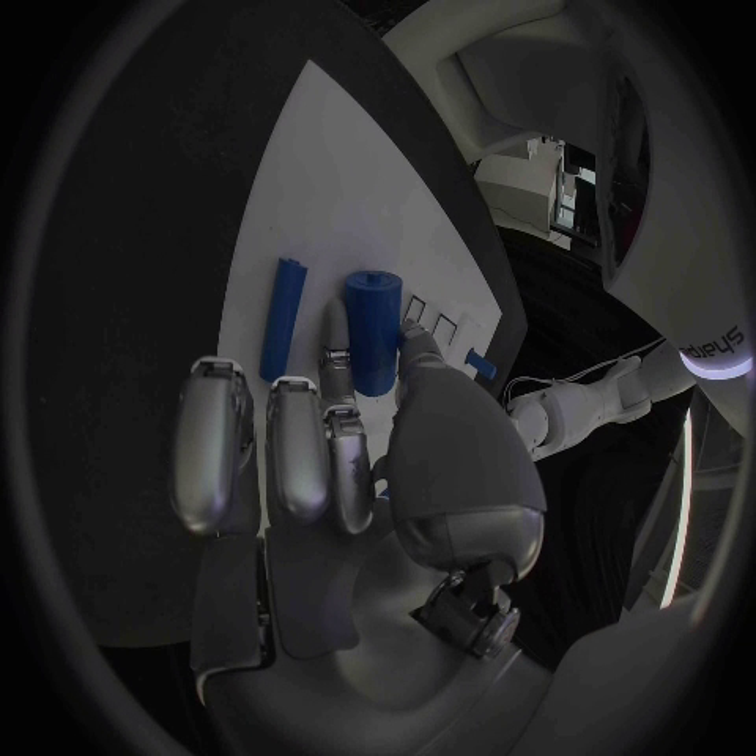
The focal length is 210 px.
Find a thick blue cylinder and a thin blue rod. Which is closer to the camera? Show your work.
Thick blue cylinder: pixel (372, 329), depth ≈ 11.6 cm
Thin blue rod: pixel (281, 314), depth ≈ 9.3 cm
Compare the depths: 9.3 < 11.6
Closer to the camera: thin blue rod
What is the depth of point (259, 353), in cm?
10.7
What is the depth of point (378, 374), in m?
0.131
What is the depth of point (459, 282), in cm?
20.8
